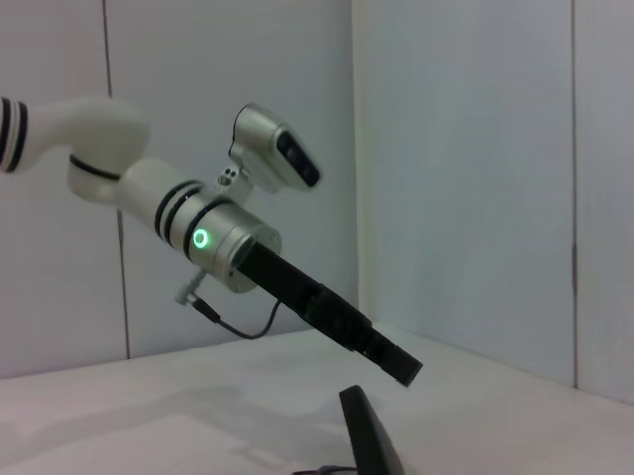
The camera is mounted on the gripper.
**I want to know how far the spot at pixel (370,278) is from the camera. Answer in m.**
0.934 m

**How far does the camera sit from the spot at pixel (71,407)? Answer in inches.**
24.9 in

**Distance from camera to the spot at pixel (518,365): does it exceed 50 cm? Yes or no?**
yes

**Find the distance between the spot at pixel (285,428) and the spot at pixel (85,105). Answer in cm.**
33.2 cm

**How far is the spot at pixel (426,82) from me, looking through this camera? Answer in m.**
0.776 m

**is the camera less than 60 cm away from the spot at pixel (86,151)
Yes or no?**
yes

